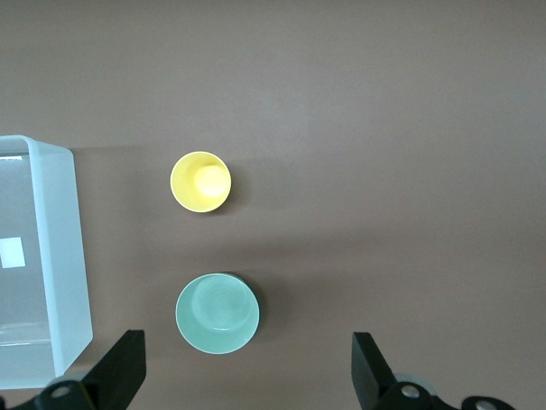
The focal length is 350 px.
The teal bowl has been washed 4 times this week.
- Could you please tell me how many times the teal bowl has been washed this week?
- 4 times
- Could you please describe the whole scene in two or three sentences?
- A plain grey-brown surface is seen from above, with a small yellow cup and a teal bowl standing open side up. Part of a pale blue plastic container comes in from the left edge. Two black gripper fingers reach in from the bottom, and most of the right side is empty.
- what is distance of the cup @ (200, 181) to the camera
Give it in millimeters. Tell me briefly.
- Seen from the camera, the cup @ (200, 181) lies at a depth of 522 millimeters.
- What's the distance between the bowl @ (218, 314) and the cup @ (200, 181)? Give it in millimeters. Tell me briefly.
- Going straight from the bowl @ (218, 314) to the cup @ (200, 181) covers 207 millimeters.
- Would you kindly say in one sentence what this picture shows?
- The picture shows a yellow cup, a teal bowl and part of a light blue bin on a plain grey-brown surface, with dark gripper fingers at the bottom edge.
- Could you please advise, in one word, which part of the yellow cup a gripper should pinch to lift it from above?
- Rim
